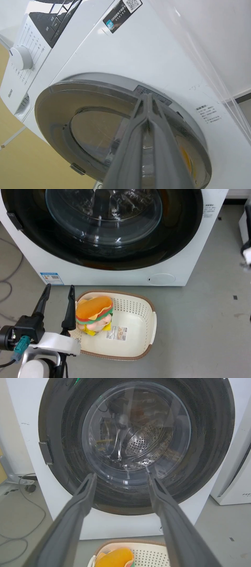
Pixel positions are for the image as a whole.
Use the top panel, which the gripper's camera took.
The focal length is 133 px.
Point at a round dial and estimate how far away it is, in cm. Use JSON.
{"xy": [21, 58], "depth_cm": 30.2}
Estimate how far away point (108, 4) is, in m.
0.204
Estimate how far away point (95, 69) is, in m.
0.271
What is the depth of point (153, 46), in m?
0.213
